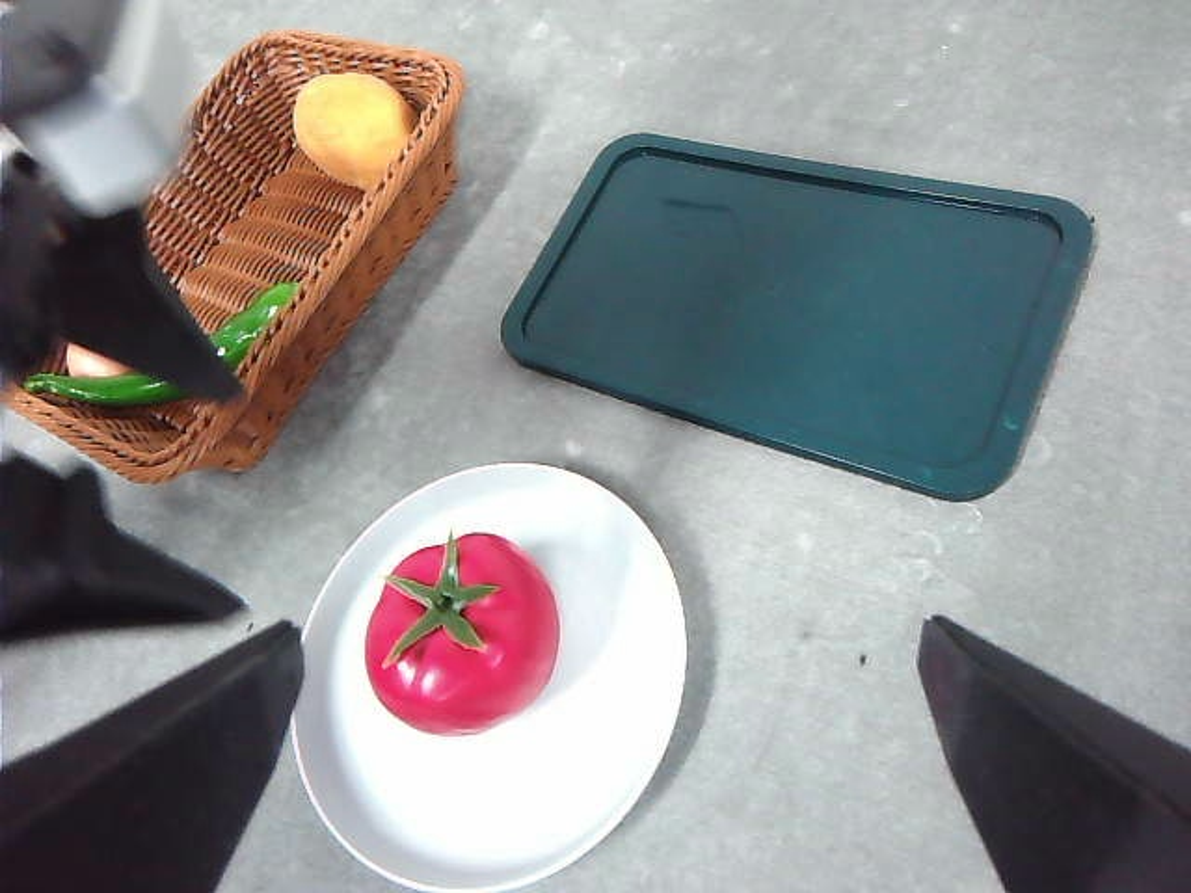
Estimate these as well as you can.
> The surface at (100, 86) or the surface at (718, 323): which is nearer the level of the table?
The surface at (718, 323)
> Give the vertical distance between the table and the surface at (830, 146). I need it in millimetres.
0 mm
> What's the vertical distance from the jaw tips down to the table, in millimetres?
240 mm
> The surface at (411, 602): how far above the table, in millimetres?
63 mm
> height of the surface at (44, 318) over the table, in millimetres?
214 mm
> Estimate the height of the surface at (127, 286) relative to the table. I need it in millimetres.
194 mm
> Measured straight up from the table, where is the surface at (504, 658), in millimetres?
56 mm
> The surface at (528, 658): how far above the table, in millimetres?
48 mm
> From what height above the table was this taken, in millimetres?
359 mm
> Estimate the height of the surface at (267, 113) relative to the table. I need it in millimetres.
32 mm
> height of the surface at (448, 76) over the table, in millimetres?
65 mm
